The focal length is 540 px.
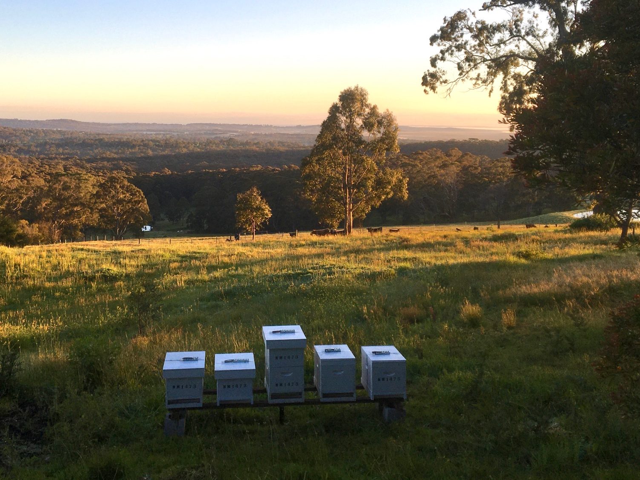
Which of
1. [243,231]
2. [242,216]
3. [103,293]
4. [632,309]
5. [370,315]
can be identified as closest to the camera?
[632,309]

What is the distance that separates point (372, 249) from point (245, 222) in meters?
25.4

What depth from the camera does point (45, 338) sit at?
1028 cm

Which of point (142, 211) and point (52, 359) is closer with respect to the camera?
point (52, 359)

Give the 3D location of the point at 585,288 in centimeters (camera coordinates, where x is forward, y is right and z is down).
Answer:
(1075, 504, 92)

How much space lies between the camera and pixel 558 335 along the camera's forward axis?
8332 mm

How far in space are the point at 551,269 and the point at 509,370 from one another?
728 centimetres

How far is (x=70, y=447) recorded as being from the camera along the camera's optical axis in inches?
196

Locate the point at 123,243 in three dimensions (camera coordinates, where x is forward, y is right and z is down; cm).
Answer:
(3751, -1385, 24)

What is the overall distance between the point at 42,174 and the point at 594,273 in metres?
69.5

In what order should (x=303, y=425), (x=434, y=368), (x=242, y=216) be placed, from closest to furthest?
(x=303, y=425) < (x=434, y=368) < (x=242, y=216)

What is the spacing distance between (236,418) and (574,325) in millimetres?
5441

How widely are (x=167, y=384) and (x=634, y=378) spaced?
4939mm

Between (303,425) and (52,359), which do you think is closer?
(303,425)

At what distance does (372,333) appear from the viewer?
30.1 feet

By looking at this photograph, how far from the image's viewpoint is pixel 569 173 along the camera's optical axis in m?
5.32

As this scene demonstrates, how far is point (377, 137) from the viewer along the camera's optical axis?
36946 mm

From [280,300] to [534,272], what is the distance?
6.19 metres

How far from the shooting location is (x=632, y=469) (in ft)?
15.5

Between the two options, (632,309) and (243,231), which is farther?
(243,231)

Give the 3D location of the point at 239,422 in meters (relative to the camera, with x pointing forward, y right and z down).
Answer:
(5.91, -0.89, 2.00)

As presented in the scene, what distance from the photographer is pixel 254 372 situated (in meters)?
5.61

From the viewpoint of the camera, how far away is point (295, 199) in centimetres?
7239
